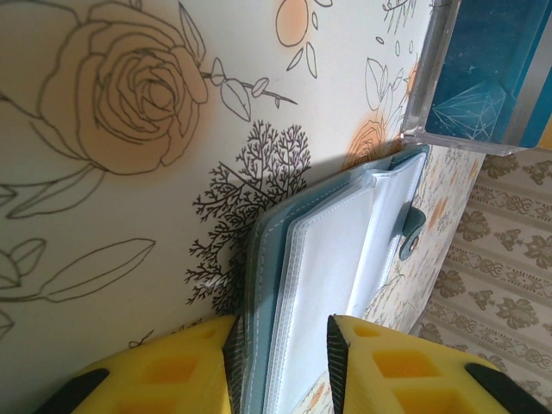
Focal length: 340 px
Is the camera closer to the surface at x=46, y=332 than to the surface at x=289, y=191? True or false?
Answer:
true
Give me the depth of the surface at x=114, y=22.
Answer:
Approximately 48 mm.
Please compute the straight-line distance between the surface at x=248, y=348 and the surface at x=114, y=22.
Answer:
roughly 89 mm
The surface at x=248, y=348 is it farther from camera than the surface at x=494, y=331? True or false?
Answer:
false
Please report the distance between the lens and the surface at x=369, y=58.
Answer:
The surface at x=369, y=58 sits about 115 mm away.
